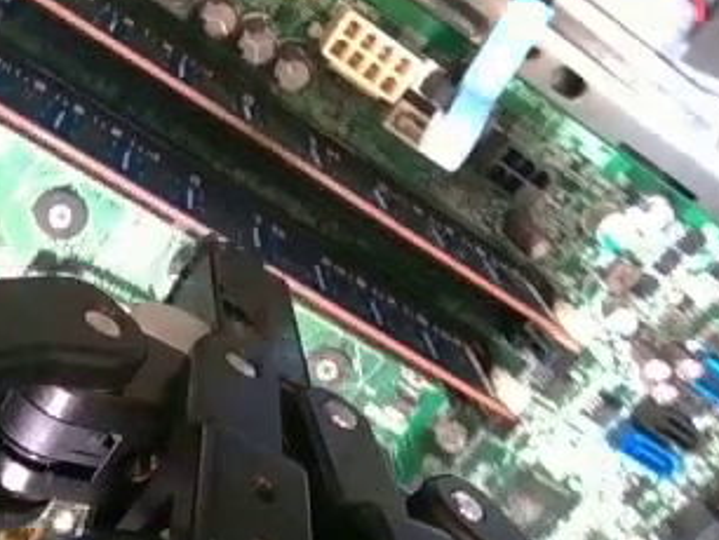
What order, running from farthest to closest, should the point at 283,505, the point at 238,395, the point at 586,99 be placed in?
1. the point at 586,99
2. the point at 238,395
3. the point at 283,505

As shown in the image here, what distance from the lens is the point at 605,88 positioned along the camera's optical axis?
0.23 m

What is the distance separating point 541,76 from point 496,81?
0.108 ft

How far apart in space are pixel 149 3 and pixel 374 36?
4.6 cm

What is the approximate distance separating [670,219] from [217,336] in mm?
140

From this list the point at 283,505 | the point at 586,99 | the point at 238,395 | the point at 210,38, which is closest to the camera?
the point at 283,505

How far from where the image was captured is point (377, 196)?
0.631 ft

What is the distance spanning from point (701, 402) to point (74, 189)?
166mm

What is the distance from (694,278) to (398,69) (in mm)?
94

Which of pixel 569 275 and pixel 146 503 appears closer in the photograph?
pixel 146 503

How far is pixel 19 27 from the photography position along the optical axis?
0.590ft

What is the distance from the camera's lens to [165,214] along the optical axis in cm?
17.7

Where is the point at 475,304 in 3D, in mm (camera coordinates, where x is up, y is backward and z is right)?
(-8, -226, 27)

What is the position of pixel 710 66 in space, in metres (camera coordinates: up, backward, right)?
(0.043, -0.216, 0.074)

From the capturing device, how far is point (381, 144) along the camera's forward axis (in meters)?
0.21

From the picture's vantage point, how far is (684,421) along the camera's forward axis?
0.25 meters

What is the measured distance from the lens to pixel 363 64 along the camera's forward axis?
19.3 cm

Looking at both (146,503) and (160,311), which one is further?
(160,311)

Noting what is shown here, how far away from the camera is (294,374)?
130 millimetres

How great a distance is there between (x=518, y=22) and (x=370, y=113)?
35 mm

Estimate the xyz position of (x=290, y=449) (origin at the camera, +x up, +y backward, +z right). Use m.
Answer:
(-0.023, -0.118, -0.009)

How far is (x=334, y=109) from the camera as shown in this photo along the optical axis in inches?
8.03

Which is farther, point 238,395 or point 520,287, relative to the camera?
point 520,287
